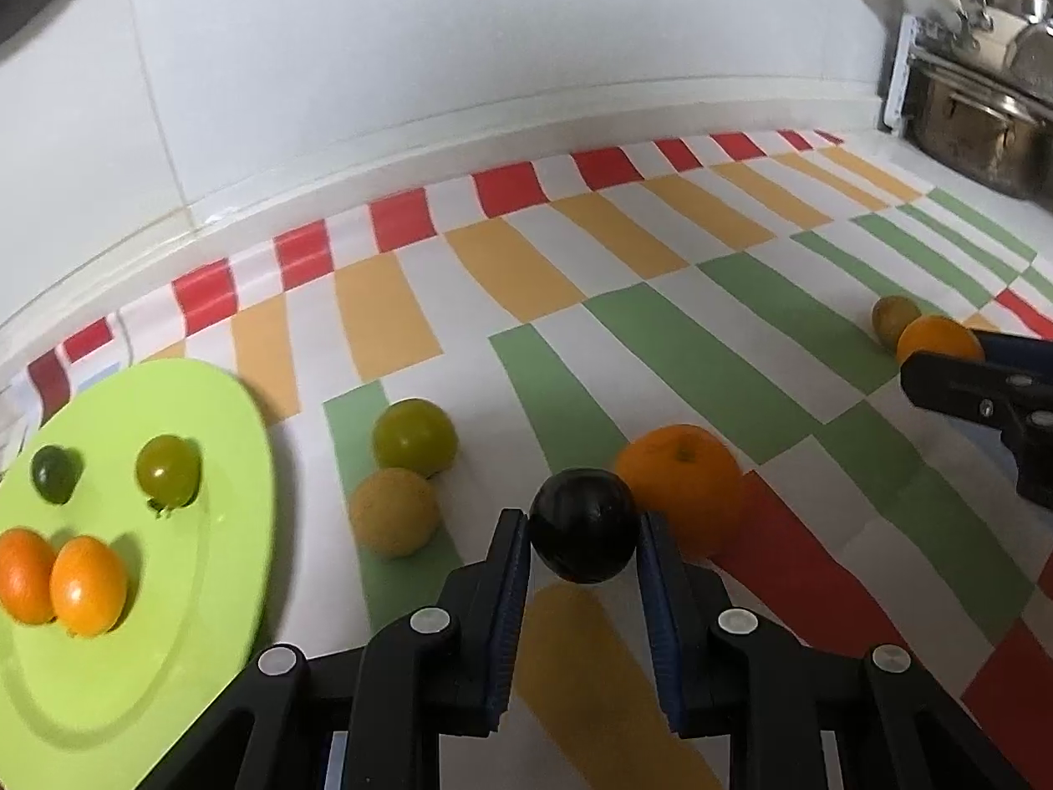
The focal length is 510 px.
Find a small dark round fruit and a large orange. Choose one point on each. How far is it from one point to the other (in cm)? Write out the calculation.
Small dark round fruit: at (582, 522), depth ≈ 11.6 cm
Large orange: at (679, 488), depth ≈ 13.3 cm
Offset across the image ≈ 2.6 cm
Depth offset = 13.3 − 11.6 = 1.7 cm
Total distance = √(offset across the image² + depth offset²) = √(2.6² + 1.7²) = 3.1 cm
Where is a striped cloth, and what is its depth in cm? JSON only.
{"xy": [506, 262], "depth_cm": 26.6}
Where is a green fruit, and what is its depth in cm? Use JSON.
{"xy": [167, 469], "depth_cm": 14.1}
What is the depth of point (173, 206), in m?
0.222
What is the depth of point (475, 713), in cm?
6.3
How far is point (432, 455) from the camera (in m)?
0.163
